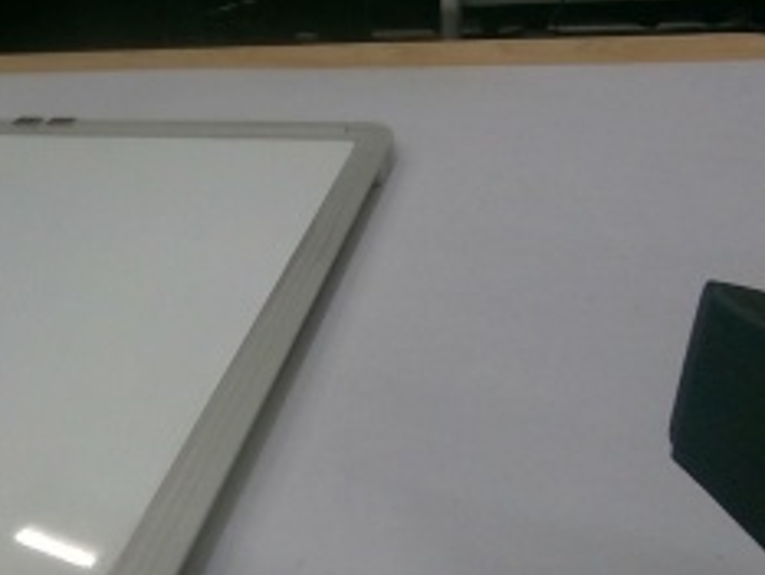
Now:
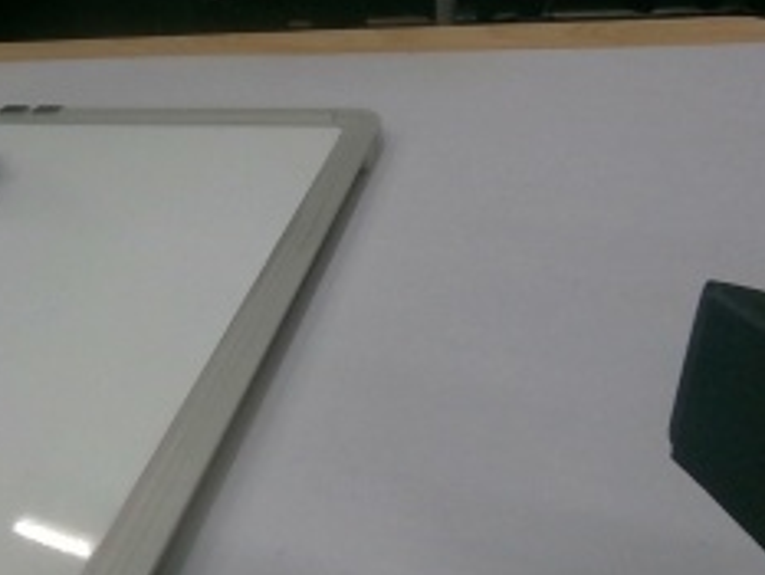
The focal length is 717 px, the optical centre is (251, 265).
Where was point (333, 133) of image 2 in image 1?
[346, 146]
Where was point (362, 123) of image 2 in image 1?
[375, 136]
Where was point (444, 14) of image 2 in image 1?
[450, 28]
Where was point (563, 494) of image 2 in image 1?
[579, 507]
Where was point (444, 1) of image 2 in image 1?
[450, 15]
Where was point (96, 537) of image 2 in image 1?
[111, 547]
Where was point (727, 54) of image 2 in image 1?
[736, 70]
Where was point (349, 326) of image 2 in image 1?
[364, 339]
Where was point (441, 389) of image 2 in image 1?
[456, 402]
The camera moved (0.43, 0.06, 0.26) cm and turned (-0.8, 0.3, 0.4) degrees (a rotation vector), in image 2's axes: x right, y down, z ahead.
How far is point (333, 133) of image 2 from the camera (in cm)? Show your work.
Same point in image 1: (346, 146)
Lens distortion: small
With the camera's turn undone = (346, 146) rotated by (0.8, -0.3, -0.4) degrees = (342, 135)
Shift in x = 342 − 333 = 9 px, too small to triangulate
Depth by eye ≈ 33.6 cm
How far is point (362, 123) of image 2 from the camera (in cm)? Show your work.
Same point in image 1: (375, 136)
Lens distortion: small
With the camera's turn undone = (375, 136) rotated by (0.8, -0.3, -0.4) degrees = (371, 125)
Shift in x = 371 − 362 = 9 px, too small to triangulate
Depth by eye ≈ 33.3 cm
